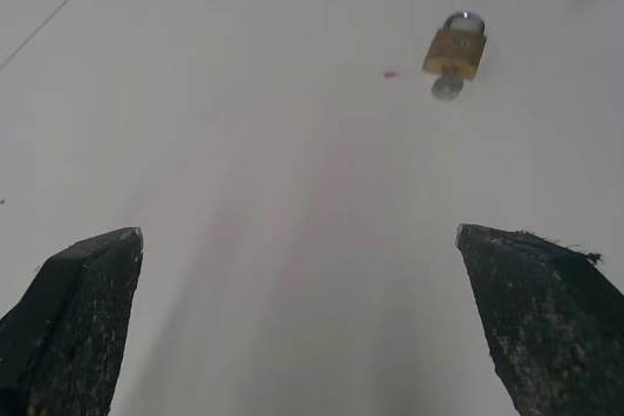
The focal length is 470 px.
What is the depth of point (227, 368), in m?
0.150
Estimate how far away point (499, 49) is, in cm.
22.1
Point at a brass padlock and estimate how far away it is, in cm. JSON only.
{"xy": [455, 52], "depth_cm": 21.4}
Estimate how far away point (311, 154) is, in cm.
19.8
